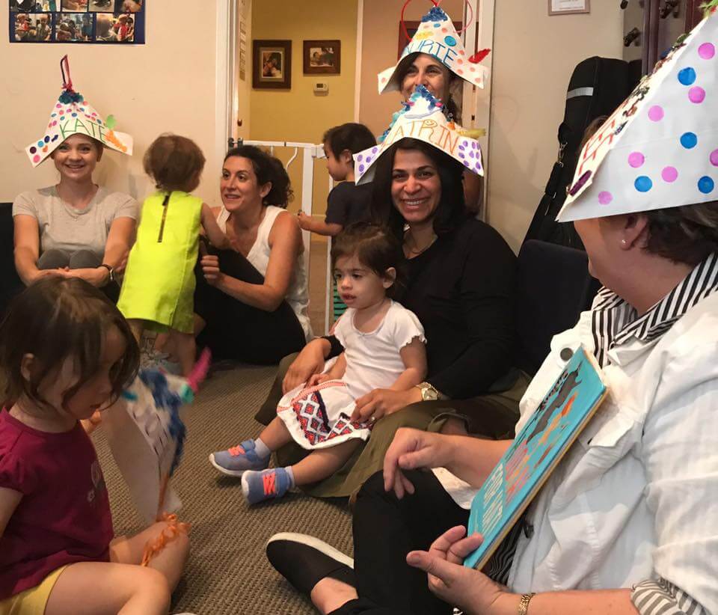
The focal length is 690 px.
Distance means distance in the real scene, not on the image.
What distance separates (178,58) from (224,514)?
2.40 meters

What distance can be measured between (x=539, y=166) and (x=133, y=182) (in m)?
1.97

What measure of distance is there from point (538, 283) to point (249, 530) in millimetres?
930

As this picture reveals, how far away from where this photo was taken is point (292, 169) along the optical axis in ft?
19.8

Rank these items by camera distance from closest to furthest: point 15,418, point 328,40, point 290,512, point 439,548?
point 439,548, point 15,418, point 290,512, point 328,40

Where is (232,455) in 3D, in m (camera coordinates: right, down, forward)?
(-0.36, 0.42, 1.95)

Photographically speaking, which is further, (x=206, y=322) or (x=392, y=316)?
(x=206, y=322)

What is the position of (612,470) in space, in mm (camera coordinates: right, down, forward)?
(272, 176, 745)

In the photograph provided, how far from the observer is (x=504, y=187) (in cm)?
313

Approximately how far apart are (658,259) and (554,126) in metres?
2.47

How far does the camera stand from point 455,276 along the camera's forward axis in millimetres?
1803

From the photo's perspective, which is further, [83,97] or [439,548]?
[83,97]

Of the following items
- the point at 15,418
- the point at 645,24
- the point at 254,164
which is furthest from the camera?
the point at 254,164

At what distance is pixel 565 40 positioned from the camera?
9.84 feet

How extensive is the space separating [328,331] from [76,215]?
125 centimetres

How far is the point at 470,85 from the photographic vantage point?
10.3ft

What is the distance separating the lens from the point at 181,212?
2658 mm

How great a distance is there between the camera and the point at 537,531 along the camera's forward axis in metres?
0.82

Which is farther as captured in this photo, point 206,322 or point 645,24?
point 206,322

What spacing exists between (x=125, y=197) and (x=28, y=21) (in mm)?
1105

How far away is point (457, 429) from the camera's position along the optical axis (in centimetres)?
156

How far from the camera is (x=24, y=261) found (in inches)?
114

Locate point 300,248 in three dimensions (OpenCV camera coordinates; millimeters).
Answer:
(-257, -257, 3029)
